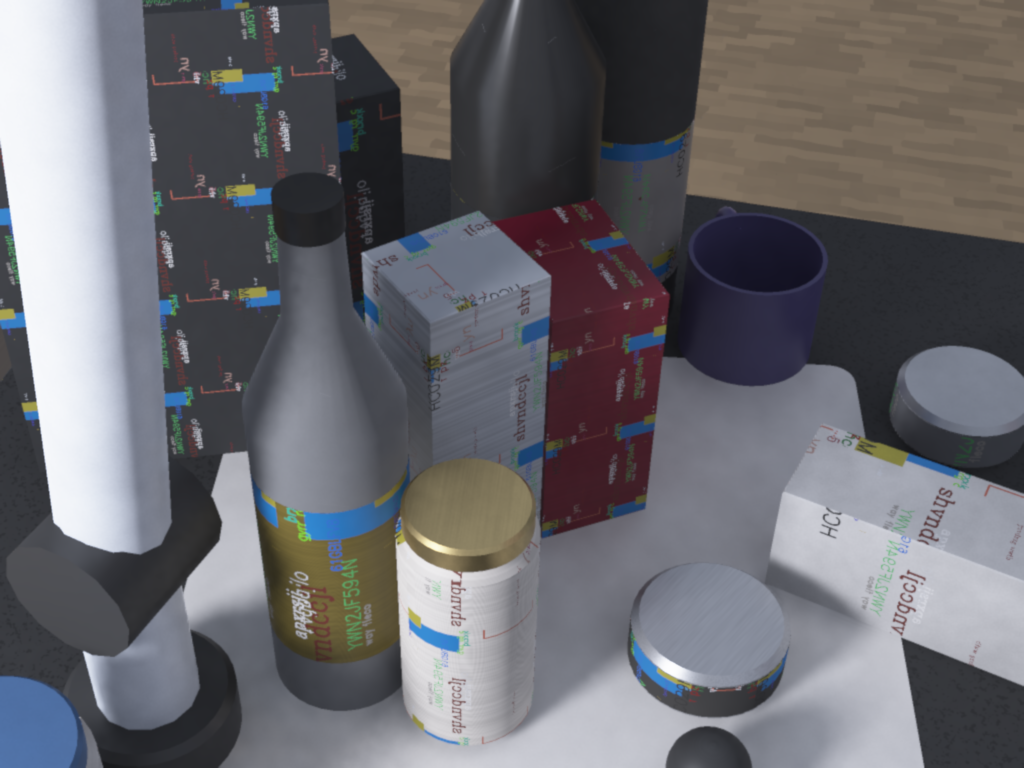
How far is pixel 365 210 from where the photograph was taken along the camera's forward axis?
3.004 feet

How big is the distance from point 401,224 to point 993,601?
1.358 feet

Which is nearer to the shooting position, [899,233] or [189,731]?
[189,731]

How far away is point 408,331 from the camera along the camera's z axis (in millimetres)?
725

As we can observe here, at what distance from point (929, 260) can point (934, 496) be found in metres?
0.335

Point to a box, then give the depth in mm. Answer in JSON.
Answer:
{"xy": [595, 364], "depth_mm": 806}

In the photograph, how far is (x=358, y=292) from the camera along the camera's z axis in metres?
0.953

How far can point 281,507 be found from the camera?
2.276ft

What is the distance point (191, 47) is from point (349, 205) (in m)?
0.182

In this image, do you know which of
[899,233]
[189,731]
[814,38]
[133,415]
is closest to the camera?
[133,415]

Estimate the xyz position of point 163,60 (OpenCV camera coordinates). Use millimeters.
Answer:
(-174, -162, 749)

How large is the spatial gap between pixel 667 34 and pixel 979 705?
0.415 metres

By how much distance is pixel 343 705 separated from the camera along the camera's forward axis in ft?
2.575

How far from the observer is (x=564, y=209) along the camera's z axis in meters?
0.850

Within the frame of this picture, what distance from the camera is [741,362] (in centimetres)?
97.7

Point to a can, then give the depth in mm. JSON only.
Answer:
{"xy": [708, 640], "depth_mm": 784}

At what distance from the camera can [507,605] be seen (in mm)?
703

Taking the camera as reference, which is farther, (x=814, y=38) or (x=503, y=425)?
(x=814, y=38)

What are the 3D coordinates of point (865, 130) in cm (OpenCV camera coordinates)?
(69.7, -50.0, 295.5)
